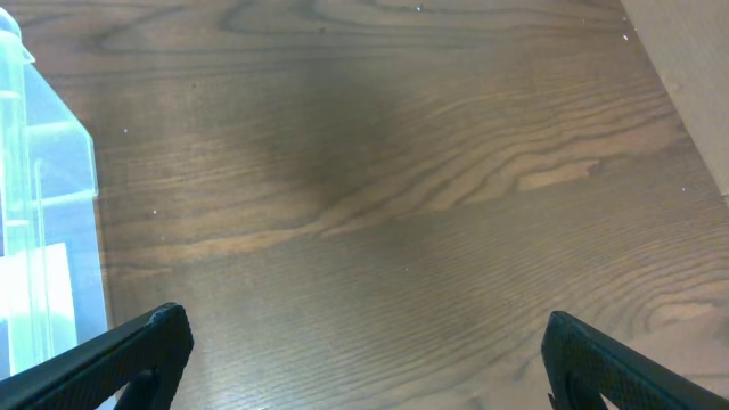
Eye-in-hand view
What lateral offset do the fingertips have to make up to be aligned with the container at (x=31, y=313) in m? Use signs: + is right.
-0.171
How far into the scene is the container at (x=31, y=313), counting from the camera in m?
0.189
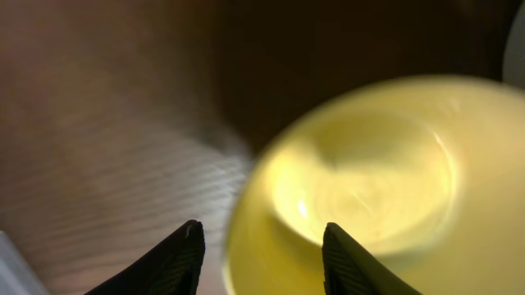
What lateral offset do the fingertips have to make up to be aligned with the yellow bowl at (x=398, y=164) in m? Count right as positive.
+0.058
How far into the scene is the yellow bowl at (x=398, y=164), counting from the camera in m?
0.111
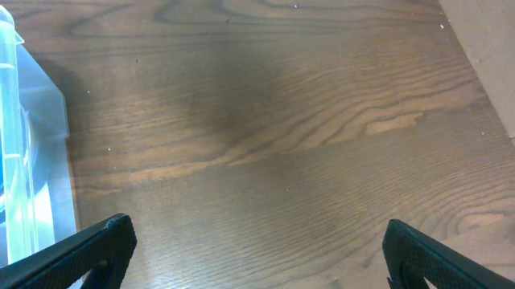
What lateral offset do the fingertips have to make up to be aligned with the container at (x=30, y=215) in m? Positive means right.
-0.171
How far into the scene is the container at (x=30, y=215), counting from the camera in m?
0.197
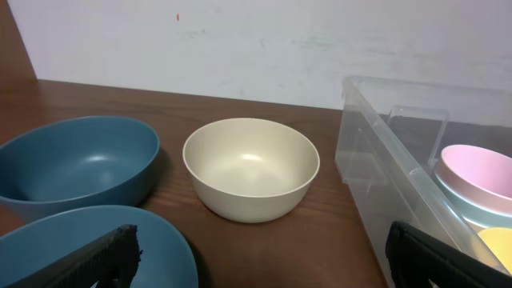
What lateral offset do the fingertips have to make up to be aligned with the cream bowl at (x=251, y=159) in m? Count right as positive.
-0.010
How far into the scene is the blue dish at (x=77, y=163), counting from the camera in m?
0.358
